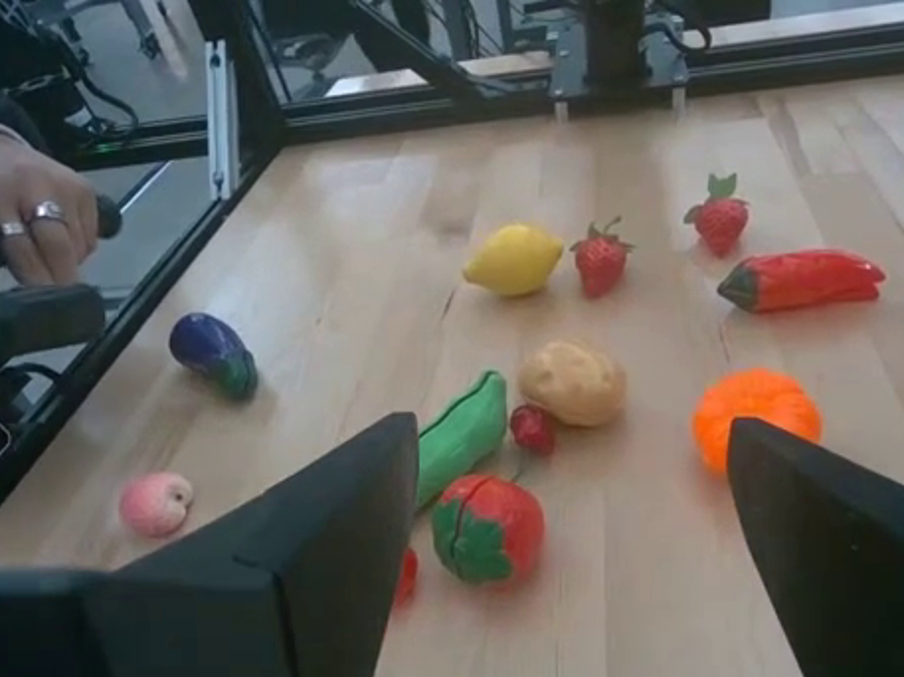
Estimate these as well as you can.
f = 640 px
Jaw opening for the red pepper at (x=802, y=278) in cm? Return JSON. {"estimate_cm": 2.9}
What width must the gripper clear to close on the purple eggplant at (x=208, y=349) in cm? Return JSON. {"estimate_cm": 3.2}
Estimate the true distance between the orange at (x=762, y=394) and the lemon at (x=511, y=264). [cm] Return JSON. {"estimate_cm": 18.2}
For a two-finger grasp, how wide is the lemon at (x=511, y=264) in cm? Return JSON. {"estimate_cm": 4.5}
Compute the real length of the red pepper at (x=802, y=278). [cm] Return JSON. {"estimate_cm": 8.7}
